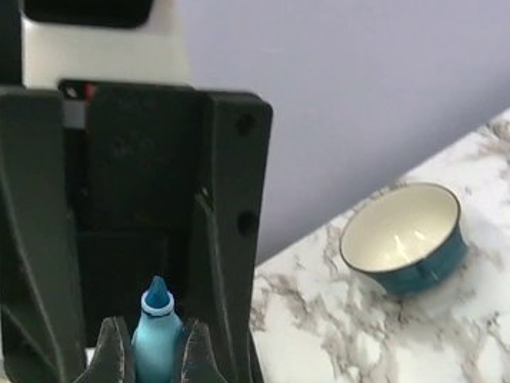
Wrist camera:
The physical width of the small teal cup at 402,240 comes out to 4.1 inches.
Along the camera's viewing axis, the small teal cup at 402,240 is 21.3 inches out.
